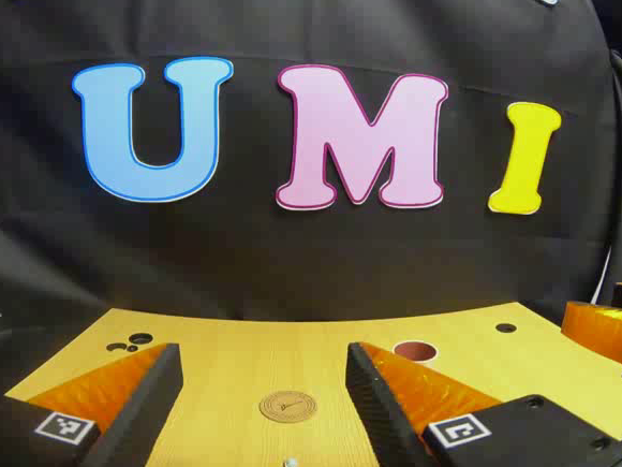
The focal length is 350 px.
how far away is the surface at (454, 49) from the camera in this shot 61.5 centimeters.
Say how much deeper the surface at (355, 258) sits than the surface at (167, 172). 15.9 centimeters.
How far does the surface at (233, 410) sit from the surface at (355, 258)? 44.2 centimeters.
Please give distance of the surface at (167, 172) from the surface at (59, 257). 35.0 centimeters.
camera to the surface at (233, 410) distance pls 43.7 centimeters.
